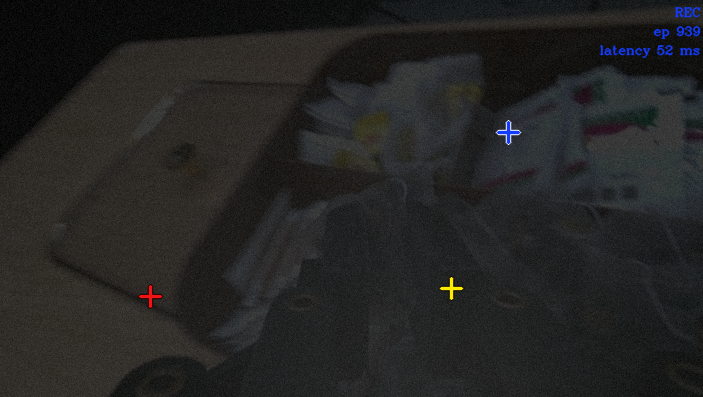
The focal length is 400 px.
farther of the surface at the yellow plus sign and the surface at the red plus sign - the surface at the red plus sign
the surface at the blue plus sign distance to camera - 25.7 centimetres
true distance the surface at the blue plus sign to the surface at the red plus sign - 28.9 centimetres
